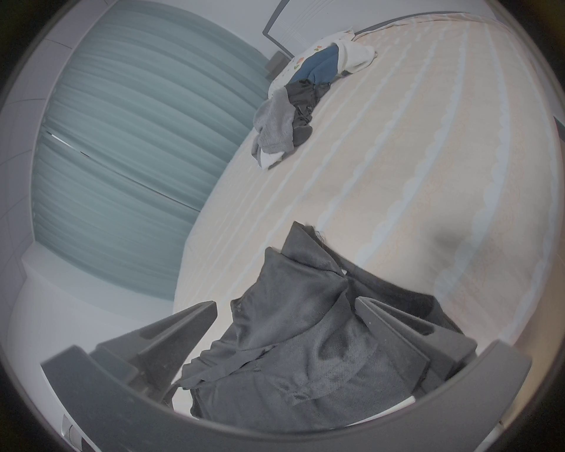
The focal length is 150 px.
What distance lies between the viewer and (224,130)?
1244 millimetres

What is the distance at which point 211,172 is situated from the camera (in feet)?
4.536

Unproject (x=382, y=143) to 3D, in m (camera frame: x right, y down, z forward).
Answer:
(0.138, -0.114, 0.171)

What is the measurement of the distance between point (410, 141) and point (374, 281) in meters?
0.173

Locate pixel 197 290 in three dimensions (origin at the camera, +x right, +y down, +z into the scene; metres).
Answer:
(-0.330, 0.249, 0.525)

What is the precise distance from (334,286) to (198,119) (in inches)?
64.10

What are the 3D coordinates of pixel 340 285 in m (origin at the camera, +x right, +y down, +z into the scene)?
(0.054, 0.056, 0.133)

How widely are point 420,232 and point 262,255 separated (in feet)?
0.795

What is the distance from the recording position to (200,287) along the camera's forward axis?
50.9cm

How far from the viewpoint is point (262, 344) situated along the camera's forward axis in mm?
167

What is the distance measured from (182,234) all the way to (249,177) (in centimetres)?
150.3

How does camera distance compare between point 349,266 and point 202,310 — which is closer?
point 202,310

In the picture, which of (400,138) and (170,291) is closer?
(400,138)

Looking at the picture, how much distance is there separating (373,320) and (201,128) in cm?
164.7

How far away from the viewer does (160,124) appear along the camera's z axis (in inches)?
38.28

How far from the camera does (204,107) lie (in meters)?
1.070

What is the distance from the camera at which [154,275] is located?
171.4 centimetres

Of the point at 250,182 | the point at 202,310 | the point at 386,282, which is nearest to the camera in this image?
the point at 202,310

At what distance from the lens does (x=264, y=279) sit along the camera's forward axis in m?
0.231

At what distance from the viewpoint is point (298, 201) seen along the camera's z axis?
26.3 cm

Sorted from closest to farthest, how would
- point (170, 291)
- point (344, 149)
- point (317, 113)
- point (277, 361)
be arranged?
point (277, 361) → point (344, 149) → point (317, 113) → point (170, 291)

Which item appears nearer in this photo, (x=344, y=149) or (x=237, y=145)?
(x=344, y=149)

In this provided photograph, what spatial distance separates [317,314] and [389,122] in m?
0.273
